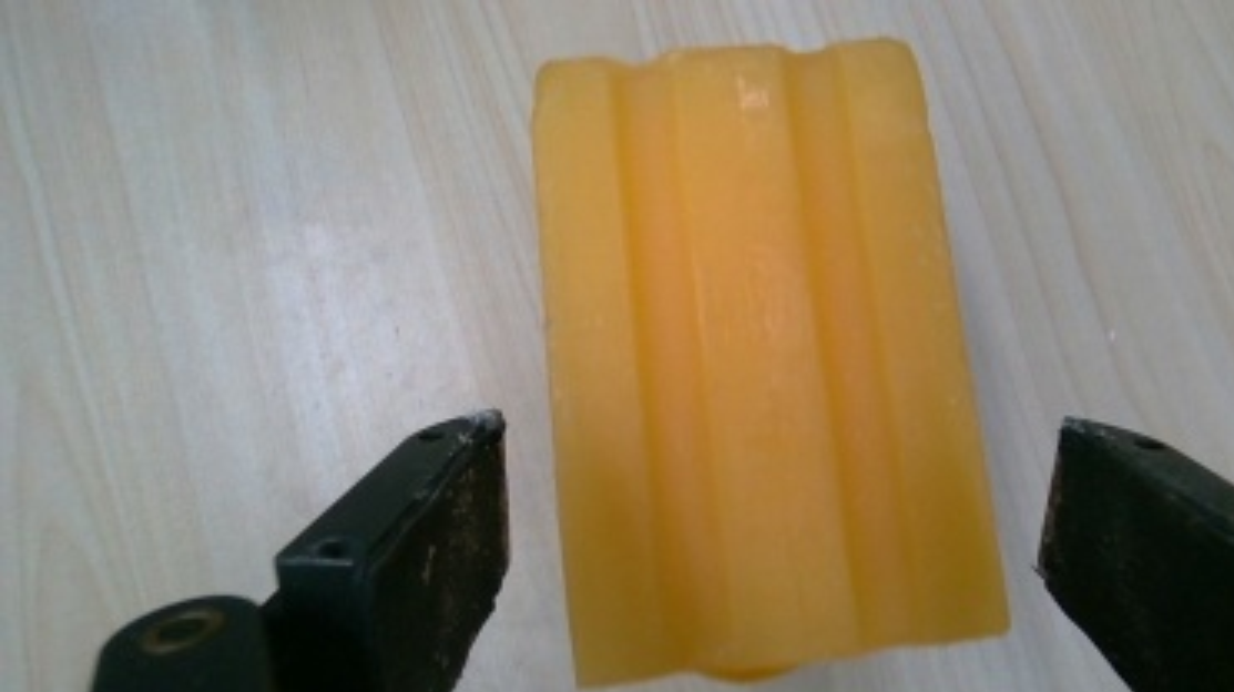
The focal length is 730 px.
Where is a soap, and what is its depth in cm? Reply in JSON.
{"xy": [776, 517], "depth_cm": 11.6}
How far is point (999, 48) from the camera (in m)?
0.22
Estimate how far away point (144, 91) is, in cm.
21.5
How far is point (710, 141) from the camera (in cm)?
12.5
